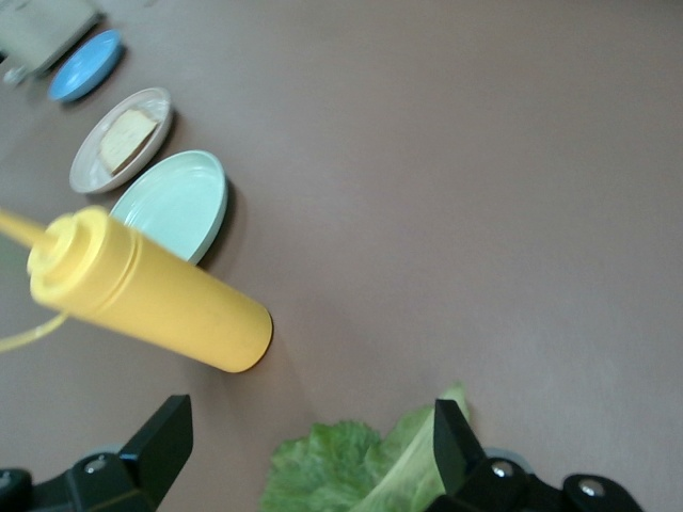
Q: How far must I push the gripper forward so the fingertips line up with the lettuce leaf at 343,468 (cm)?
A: Approx. 8.9 centimetres.
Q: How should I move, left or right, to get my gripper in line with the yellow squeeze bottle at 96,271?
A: Left.
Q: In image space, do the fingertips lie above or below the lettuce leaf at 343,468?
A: Above.
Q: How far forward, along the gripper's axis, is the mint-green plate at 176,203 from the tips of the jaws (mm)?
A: Approx. 348 millimetres.
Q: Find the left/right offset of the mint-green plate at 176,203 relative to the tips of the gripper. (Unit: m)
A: 0.188 metres left.
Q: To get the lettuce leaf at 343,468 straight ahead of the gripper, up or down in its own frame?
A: Down.
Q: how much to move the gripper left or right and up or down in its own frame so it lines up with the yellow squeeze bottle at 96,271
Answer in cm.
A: 12.3 centimetres left / 4.5 centimetres up.
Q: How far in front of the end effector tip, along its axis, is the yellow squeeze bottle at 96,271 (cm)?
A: Approx. 6.5 centimetres.
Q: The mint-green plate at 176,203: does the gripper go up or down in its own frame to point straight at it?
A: Up.
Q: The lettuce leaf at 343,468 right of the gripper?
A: Yep.
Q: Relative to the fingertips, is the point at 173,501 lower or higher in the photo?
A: Lower.
